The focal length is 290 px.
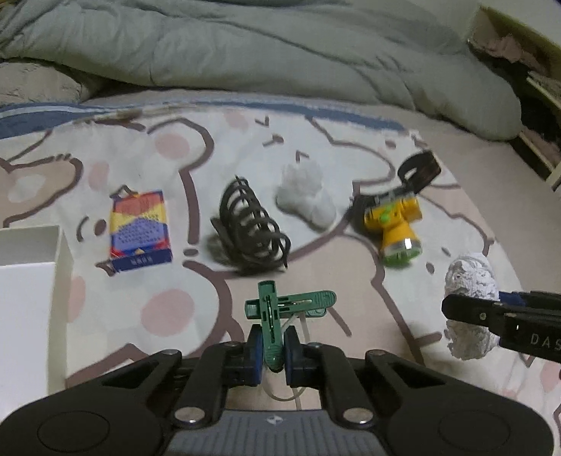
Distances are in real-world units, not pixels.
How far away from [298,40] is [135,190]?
52.2cm

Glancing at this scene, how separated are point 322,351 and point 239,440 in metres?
0.05

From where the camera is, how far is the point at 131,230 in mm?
251

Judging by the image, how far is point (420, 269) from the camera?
1.059ft

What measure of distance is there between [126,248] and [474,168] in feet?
2.57

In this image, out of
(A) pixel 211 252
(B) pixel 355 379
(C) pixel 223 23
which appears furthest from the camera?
(C) pixel 223 23

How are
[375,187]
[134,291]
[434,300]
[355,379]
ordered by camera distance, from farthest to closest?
[375,187], [434,300], [134,291], [355,379]

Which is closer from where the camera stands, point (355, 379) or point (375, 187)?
point (355, 379)

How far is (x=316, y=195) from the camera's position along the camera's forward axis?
32.5 centimetres

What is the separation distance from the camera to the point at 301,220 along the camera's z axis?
1.078 feet

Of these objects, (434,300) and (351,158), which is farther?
(351,158)

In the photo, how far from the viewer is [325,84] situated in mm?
602

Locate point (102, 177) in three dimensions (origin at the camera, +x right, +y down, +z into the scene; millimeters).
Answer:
(-221, -70, 304)

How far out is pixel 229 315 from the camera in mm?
230

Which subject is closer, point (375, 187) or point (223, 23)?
point (375, 187)

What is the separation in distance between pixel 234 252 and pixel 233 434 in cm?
21.6

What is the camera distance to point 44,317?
18.1 cm

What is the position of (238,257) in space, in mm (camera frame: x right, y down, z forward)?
(-39, 27, 263)

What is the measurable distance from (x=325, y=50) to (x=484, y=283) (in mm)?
627

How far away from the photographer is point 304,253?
294 millimetres

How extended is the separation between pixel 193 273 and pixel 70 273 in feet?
0.41

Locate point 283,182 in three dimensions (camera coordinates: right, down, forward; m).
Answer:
(0.003, -0.054, 0.337)

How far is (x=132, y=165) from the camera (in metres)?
0.32
